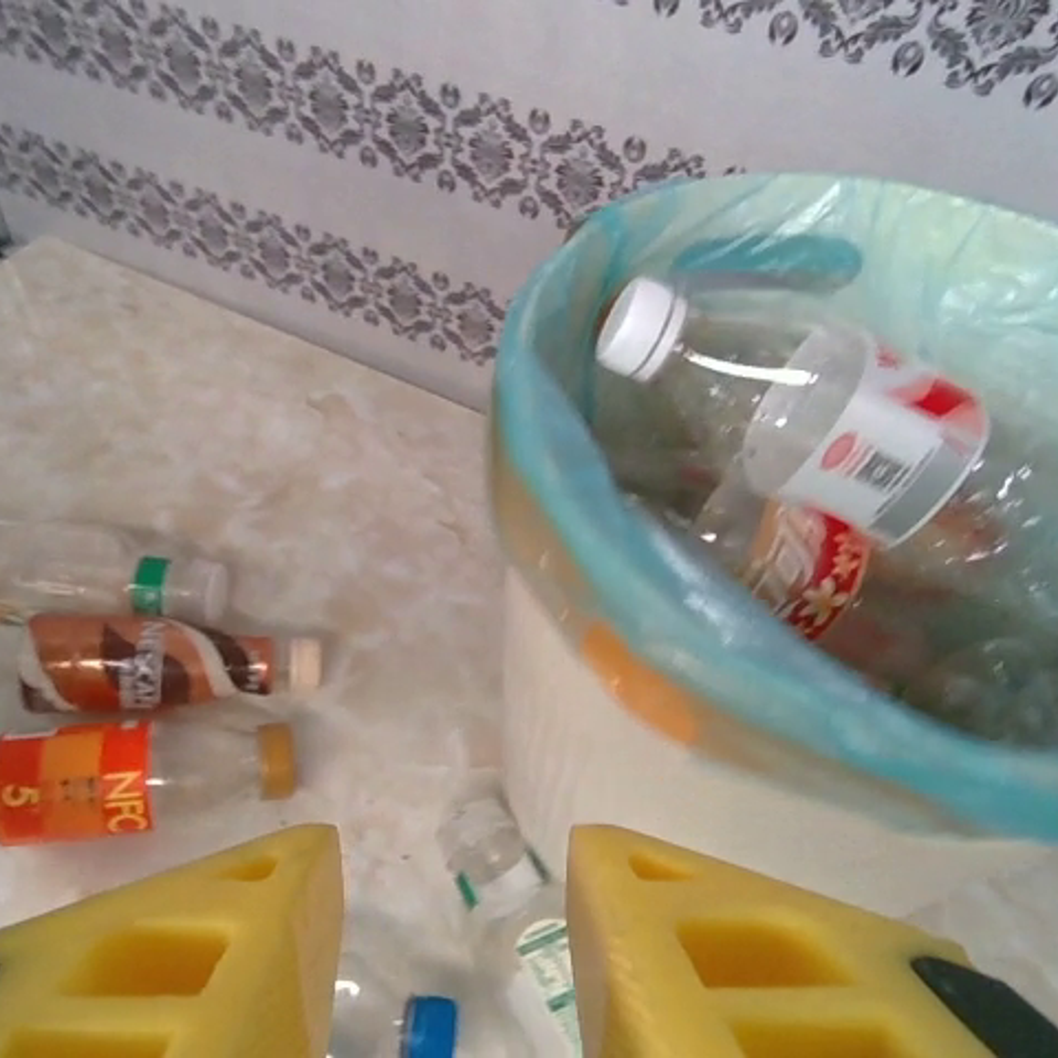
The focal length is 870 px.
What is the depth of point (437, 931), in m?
0.446
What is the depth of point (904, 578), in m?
0.351
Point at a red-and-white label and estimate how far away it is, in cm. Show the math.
Position in the image: (807, 567)
Edge pixels: (752, 553), (858, 591)
Size in the image = √((858 - 752)² + (591 - 553)²) = 113 px
Actual size ≈ 4.3 cm
Depth = focal length · actual size / size in the image = 870 · 4.3 / 113 = 33.1 cm
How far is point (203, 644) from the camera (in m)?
0.492
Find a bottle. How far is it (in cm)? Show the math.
Position in the image: (122, 776)
Edge pixels: (136, 721), (147, 830)
Size in the image = √((147 - 136)² + (830 - 721)²) = 110 px
Actual size ≈ 5.6 cm
Depth = focal length · actual size / size in the image = 870 · 5.6 / 110 = 44.3 cm
